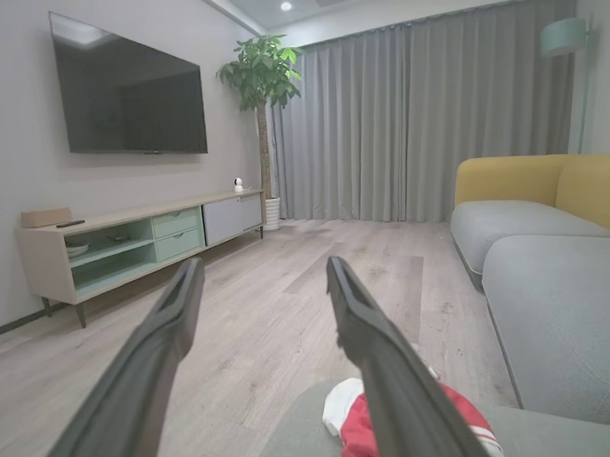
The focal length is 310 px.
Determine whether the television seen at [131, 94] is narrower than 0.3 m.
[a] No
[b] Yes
a
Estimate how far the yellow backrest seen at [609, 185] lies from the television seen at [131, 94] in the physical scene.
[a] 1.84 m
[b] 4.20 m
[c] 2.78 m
c
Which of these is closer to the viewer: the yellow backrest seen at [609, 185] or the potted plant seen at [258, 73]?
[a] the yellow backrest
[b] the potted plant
a
